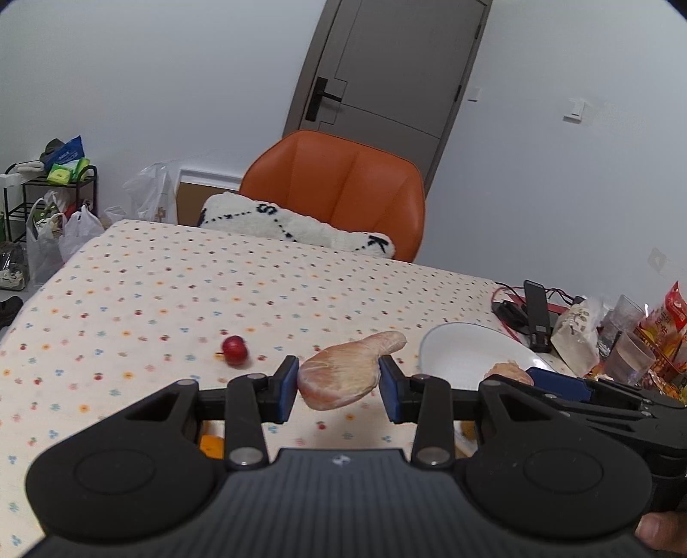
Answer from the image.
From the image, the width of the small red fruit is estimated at 3 cm.
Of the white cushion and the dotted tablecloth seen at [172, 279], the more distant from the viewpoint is the white cushion.
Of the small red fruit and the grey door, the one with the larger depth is the grey door.
